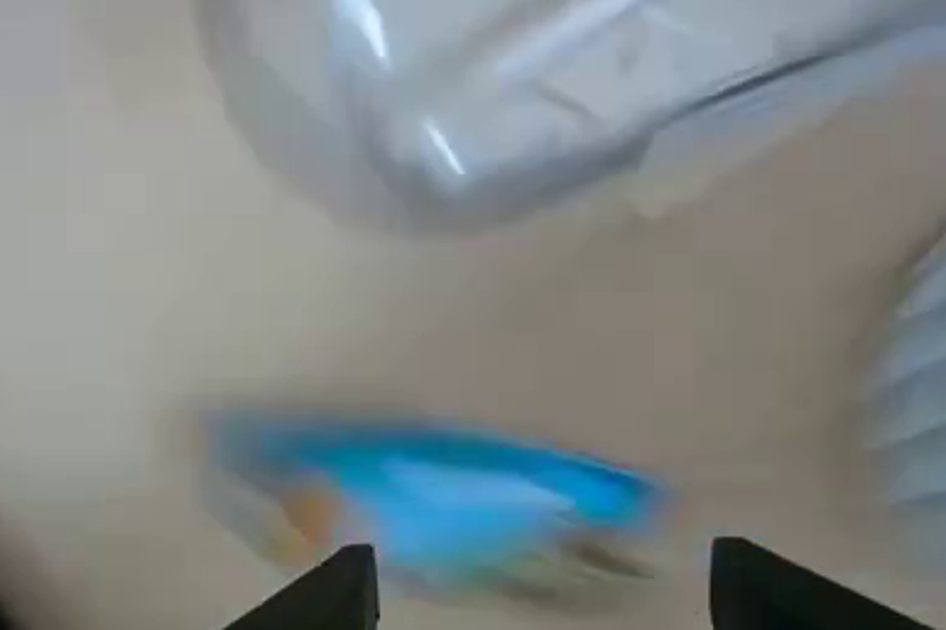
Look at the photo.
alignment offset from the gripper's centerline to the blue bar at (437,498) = 2 centimeters to the left; 4 centimeters down.
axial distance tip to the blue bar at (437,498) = 11 centimeters.
